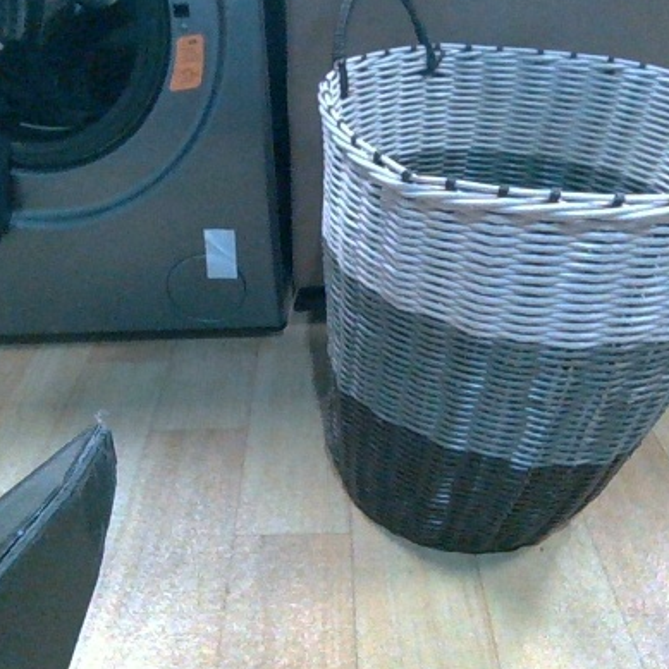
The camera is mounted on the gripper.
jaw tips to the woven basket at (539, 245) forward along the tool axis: 36.8 cm
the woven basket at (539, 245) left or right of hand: right
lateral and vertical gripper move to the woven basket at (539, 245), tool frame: 14.9 cm to the right; 15.4 cm down
